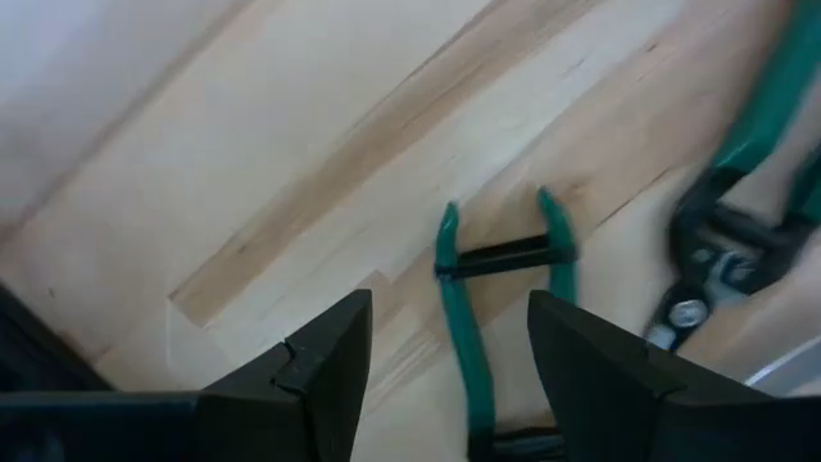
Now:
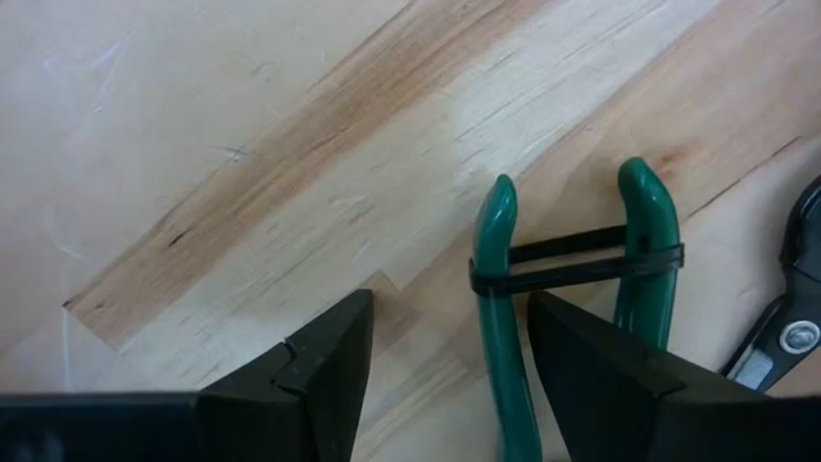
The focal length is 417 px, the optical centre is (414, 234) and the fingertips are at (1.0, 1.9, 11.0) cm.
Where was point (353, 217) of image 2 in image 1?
[357, 233]
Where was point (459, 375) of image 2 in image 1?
[435, 348]
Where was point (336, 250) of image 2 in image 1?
[346, 256]
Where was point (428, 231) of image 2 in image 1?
[408, 240]
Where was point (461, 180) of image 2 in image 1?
[430, 204]
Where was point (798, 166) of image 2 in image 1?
[673, 188]
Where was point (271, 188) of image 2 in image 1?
[302, 215]
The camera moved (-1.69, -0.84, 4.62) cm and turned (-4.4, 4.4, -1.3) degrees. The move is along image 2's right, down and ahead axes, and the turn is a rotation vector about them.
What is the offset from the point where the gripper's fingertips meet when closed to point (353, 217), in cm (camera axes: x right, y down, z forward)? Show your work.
Match in image 1: (357, 233)
Lens distortion: small
Without the rotation = (357, 233) rotated by (4.4, -4.4, 1.3) degrees = (324, 199)
Shift in x = 324 - 353 = -29 px
Pixels from centre = 324 - 414 = -90 px
Depth = (focal length * move right - pixels from centre * move ahead) / shift = (417 * (-1.69) - (-90) * 4.62) / (-29) = (-704.73 - (-415.8)) / (-29) = -288.93 / (-29) = 10.0 cm
Right of the camera = (x - centre x) * depth / focal length = (353 - 414) * 10.0 / 417 = -1.5 cm
Down from the camera = (y - centre y) * depth / focal length = (217 - 234) * 10.0 / 417 = -0.4 cm
Offset = (right, down, depth) - fingertips = (-1.5, -0.4, 10.0) - (1.0, 1.9, 11.0) = (-2.5, -2.3, -1.0) cm
If I closed now, would that point be between the fingertips? no
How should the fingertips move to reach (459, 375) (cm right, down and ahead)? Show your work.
Match in image 1: (435, 348)
Lens distortion: small
Without the rotation = (435, 348) rotated by (4.4, -4.4, 1.3) degrees = (401, 314)
Shift in y = 314 - 375 = -61 px
Pixels from centre = 314 - 234 = 80 px
Depth = (focal length * move down - pixels from centre * move ahead) / shift = (417 * (-0.84) - 80 * 4.62) / (-61) = (-350.28 - 369.6) / (-61) = -719.88 / (-61) = 11.8 cm
Right of the camera = (x - centre x) * depth / focal length = (459 - 414) * 11.8 / 417 = 1.3 cm
Down from the camera = (y - centre y) * depth / focal length = (375 - 234) * 11.8 / 417 = 4.0 cm
Offset = (right, down, depth) - fingertips = (1.3, 4.0, 11.8) - (1.0, 1.9, 11.0) = (0.3, 2.1, 0.8) cm
If I closed now, would that point be between the fingertips? no
